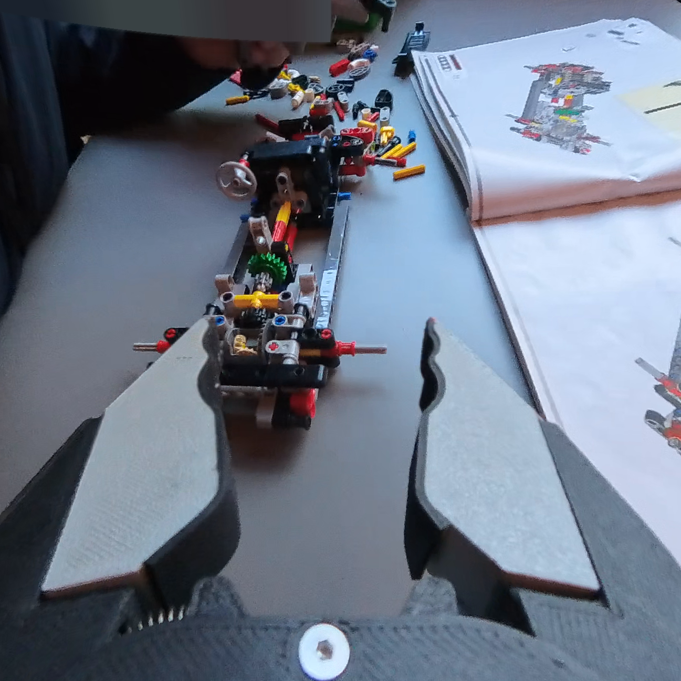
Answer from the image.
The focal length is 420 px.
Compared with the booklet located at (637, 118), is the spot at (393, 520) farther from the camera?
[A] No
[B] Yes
[A]

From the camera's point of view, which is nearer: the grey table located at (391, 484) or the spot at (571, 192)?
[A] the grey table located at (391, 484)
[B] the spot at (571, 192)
[A]

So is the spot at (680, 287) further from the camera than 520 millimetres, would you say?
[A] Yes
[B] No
[B]

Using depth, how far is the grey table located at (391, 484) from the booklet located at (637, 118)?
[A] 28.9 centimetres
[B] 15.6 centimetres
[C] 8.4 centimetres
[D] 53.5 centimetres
[A]

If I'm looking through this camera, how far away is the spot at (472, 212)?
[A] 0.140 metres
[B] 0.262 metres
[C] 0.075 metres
[B]

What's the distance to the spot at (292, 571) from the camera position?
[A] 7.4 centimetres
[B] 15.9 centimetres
[B]

